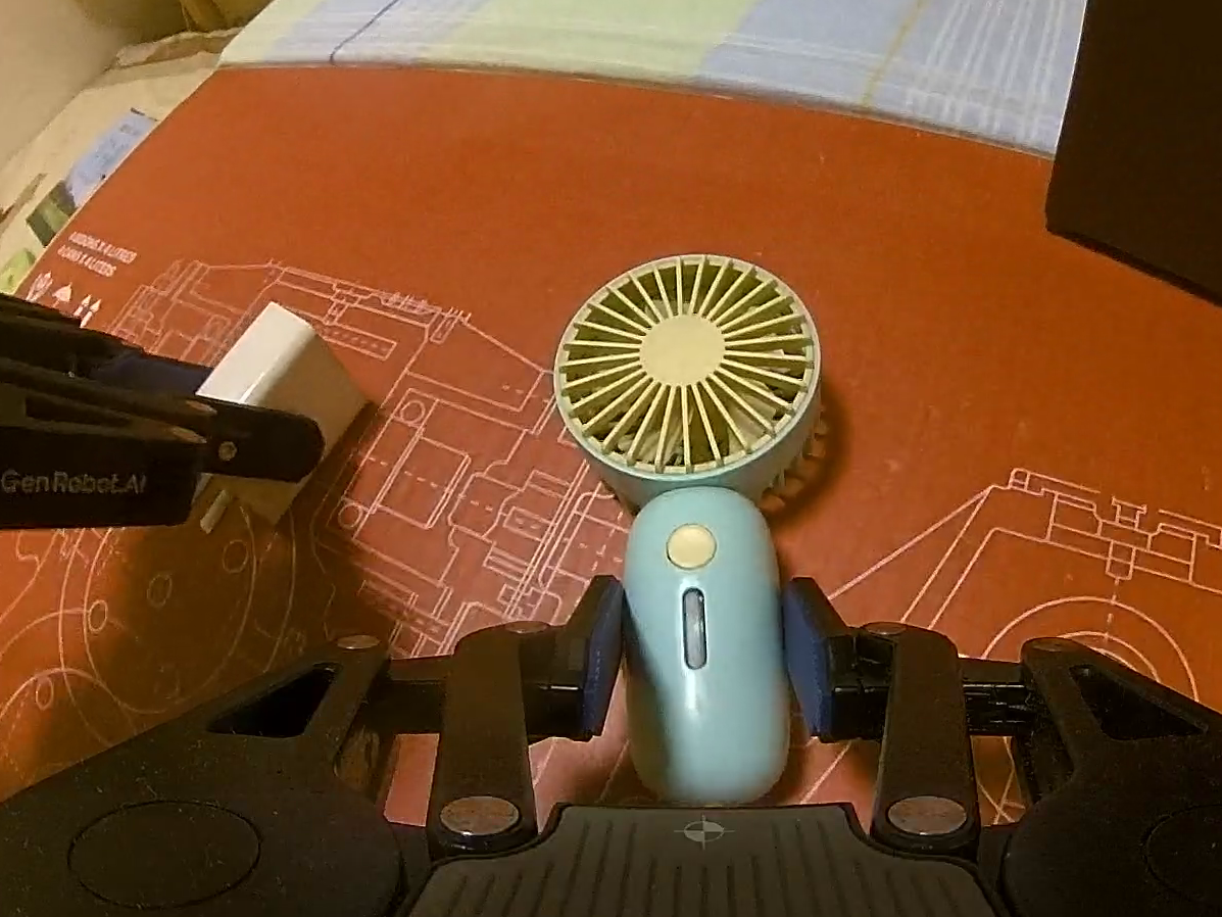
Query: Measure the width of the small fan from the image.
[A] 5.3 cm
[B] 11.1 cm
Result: A
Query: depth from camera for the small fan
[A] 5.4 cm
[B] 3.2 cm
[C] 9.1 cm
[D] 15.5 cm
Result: D
